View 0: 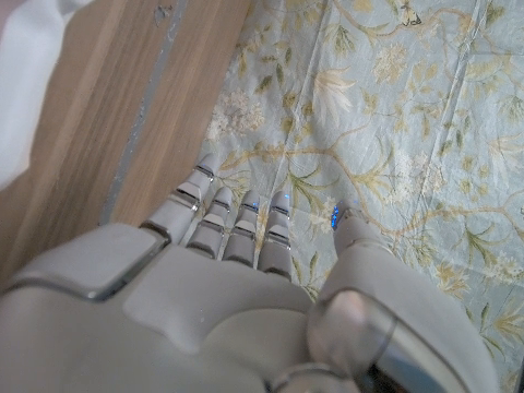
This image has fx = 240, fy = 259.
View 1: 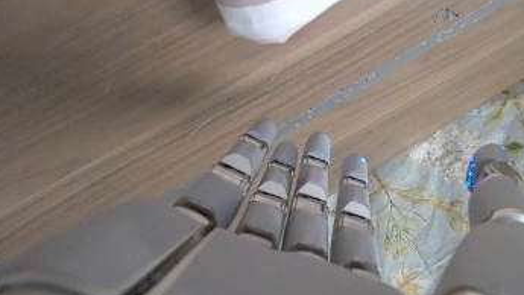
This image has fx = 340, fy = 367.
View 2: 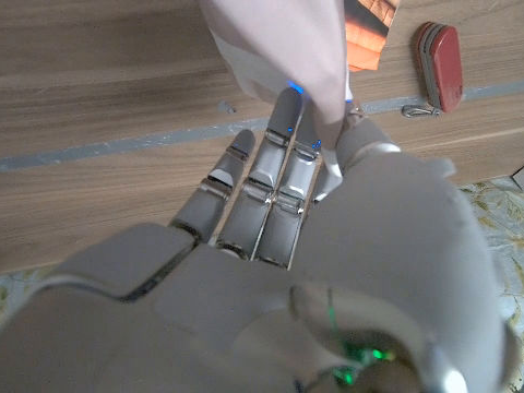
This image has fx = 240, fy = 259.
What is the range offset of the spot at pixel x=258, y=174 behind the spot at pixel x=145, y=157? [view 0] About 24.2 cm.
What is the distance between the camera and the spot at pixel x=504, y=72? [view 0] About 56.3 cm.
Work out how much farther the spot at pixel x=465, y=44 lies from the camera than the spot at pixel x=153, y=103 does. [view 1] About 9.7 cm.
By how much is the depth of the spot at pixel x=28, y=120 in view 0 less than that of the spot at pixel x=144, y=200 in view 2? 30.6 cm.
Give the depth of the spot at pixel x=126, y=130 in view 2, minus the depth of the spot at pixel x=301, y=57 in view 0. -22.4 cm.
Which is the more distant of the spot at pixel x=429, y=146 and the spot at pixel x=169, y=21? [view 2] The spot at pixel x=429, y=146.
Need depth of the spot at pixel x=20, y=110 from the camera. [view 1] About 20.8 cm.
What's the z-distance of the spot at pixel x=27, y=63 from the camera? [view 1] About 18.9 cm.
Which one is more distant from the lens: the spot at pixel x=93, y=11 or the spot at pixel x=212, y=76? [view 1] The spot at pixel x=212, y=76.
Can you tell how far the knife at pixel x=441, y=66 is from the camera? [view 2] About 23.8 cm.
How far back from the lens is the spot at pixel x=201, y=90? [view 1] About 24.3 cm.
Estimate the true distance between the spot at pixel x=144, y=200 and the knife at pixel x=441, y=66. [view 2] About 42.3 cm.
